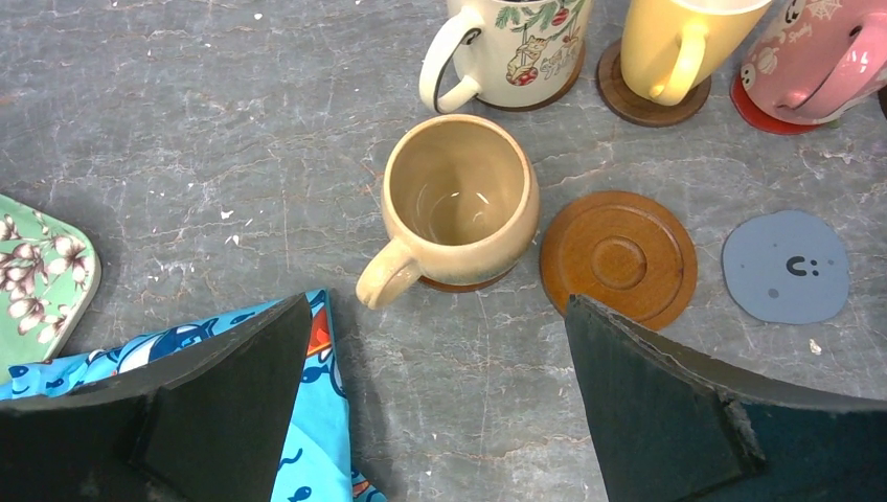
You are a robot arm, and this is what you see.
fingertips to the green floral tray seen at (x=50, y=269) under 890 mm?
=> yes
Robot self-check: advance 300 mm in gripper direction; still short of the beige cup seen at (x=460, y=187)?
=> no
What lateral offset do the fingertips have to make up to be aligned with the beige cup seen at (x=460, y=187)?
=> Just about 16 mm to the right.
fingertips—the blue-grey coaster seen at (x=783, y=260) distance?
=> 300 mm in a straight line.
Are my finger tips less than 130 mm off from the ringed brown coaster seen at (x=617, y=255)?
=> no
